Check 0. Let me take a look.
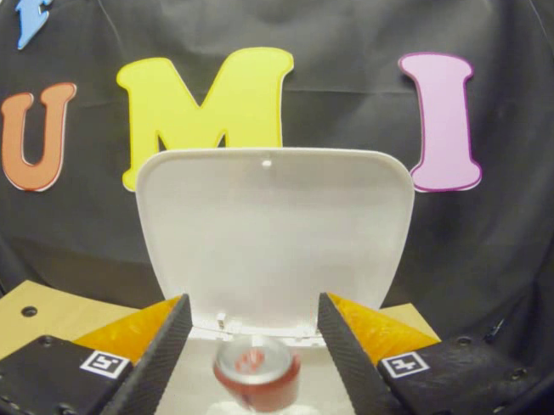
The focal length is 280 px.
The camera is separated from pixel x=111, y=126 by 45 cm.
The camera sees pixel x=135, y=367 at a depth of 7 cm.
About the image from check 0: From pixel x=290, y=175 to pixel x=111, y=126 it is 47 cm.
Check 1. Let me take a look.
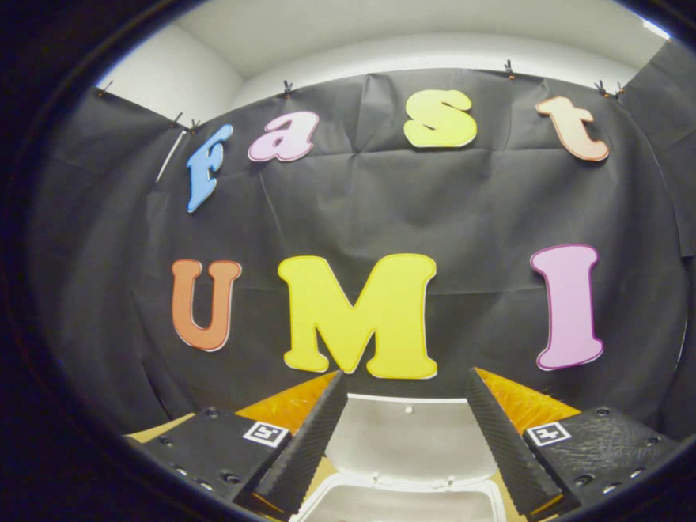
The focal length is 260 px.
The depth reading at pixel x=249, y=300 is 59 cm.
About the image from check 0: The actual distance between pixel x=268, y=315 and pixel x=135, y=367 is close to 16 cm.
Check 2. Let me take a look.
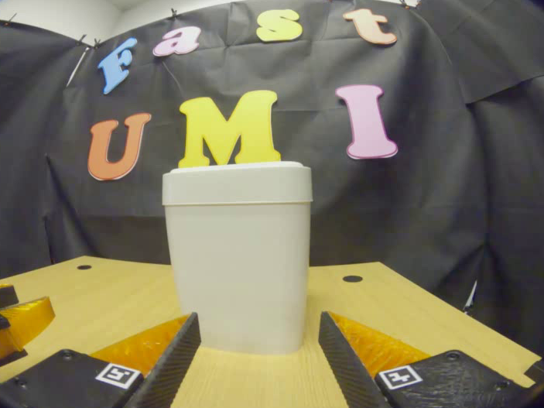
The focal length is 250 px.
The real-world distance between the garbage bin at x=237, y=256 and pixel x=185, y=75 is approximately 87 cm.
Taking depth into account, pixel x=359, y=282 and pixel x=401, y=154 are 46 cm apart.
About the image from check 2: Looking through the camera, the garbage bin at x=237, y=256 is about 29 cm away.
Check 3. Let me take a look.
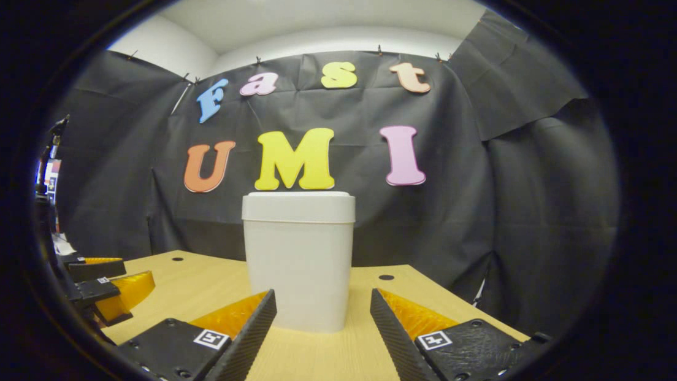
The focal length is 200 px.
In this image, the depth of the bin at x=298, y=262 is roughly 29 cm.
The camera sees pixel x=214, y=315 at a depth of 8 cm.
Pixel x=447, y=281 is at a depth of 68 cm.
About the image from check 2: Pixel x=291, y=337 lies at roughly 30 cm from the camera.
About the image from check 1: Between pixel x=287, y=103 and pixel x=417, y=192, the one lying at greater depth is pixel x=287, y=103.
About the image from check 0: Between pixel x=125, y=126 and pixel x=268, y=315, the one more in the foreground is pixel x=268, y=315.
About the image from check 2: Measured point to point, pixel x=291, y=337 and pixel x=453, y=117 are 91 cm apart.
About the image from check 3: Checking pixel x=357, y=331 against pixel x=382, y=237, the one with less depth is pixel x=357, y=331.
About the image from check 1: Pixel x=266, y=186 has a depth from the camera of 64 cm.
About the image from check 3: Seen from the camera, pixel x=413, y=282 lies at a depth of 53 cm.
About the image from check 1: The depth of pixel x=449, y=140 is 51 cm.
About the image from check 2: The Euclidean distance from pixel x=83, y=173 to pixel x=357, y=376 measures 111 cm.
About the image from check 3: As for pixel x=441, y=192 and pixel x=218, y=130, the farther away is pixel x=218, y=130.
